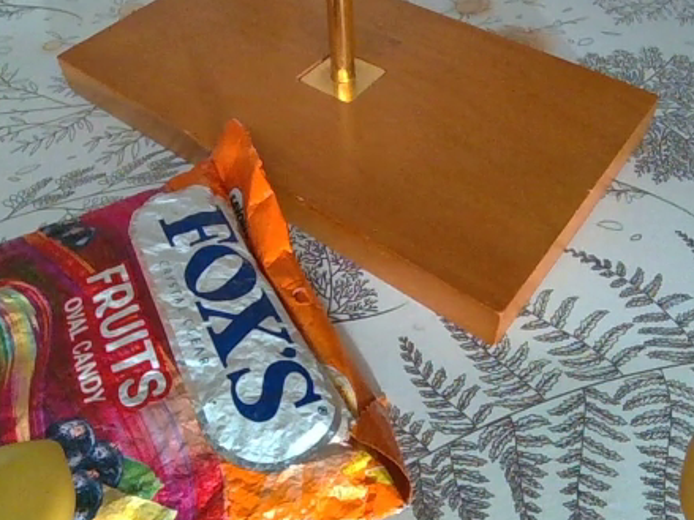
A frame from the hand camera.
Query: In the actual world, the candy packet near 176,361 is how far from the surface at 127,441 (cm)? Answer in JSON.
Result: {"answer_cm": 2.1}
Query: how far is the surface at 584,421 from the surface at 391,60 in real life
[cm] Answer in JSON.
Result: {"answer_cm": 15.4}
Query: Estimate how far from the lens the candy packet near 176,361 is. [cm] Answer in JSON.
Result: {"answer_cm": 15.2}
Query: Quick one: depth of the surface at 90,239 (cm)? Answer in JSON.
Result: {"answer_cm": 18.1}
